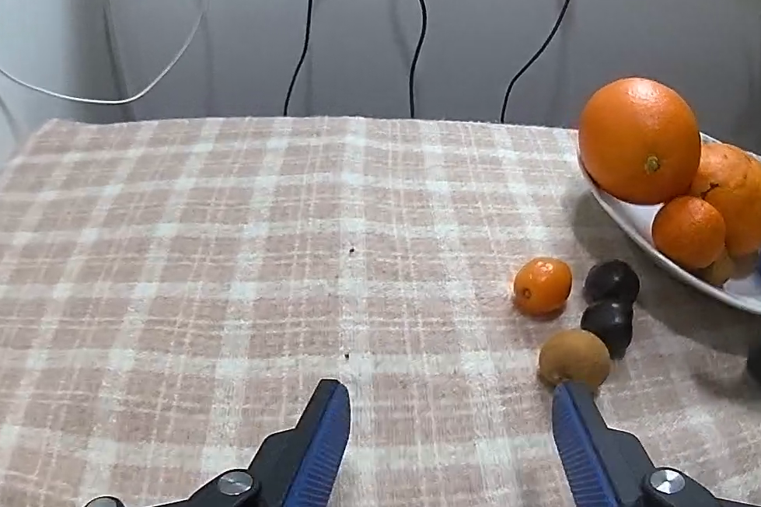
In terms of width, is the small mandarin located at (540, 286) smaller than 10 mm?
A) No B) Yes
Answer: A
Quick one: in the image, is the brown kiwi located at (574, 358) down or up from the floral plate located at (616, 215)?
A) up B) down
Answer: B
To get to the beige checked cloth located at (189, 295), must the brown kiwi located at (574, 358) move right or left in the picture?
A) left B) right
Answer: A
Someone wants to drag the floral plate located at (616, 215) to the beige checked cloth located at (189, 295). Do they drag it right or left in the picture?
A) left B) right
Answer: A
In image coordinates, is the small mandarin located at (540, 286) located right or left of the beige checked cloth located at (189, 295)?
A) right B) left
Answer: A
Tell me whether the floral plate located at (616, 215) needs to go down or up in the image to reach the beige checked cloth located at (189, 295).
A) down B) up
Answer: A
